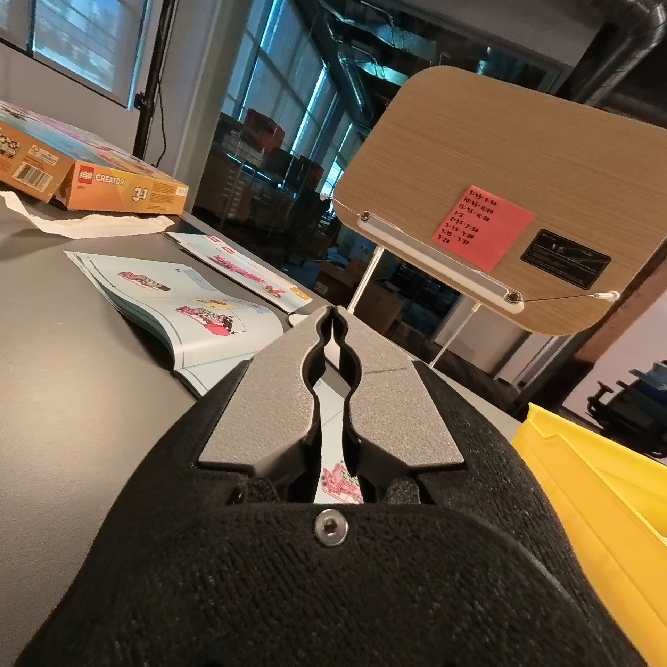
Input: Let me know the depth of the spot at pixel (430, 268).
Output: It's about 32.9 cm away.
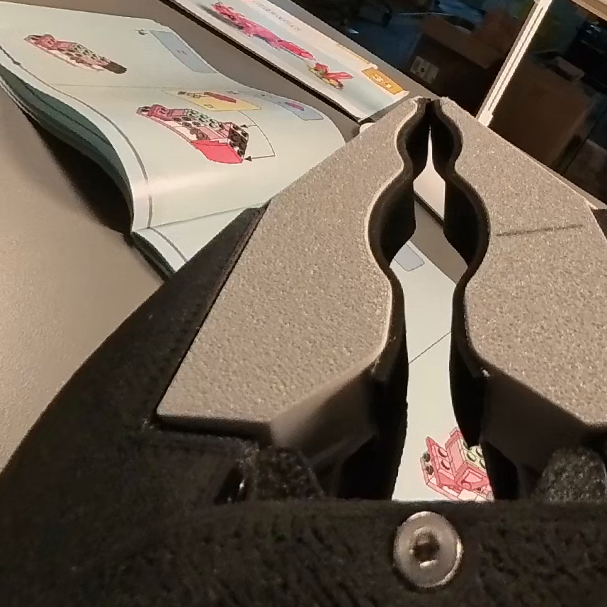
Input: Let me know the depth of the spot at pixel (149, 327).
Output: It's about 8.5 cm away.
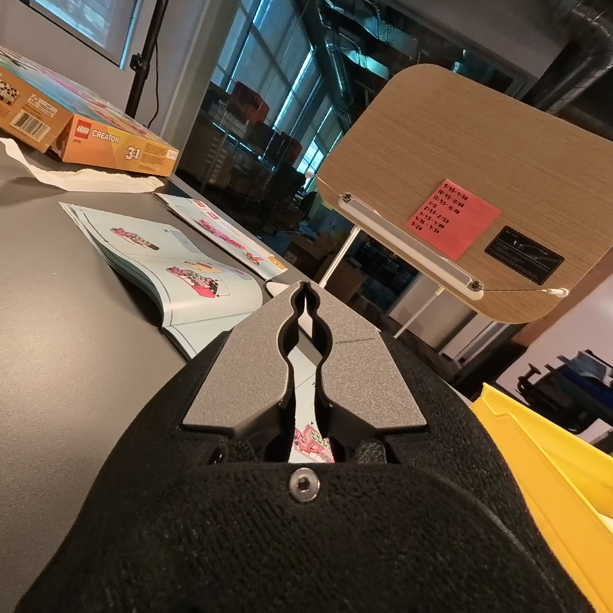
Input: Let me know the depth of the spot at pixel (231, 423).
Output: It's about 6.5 cm away.
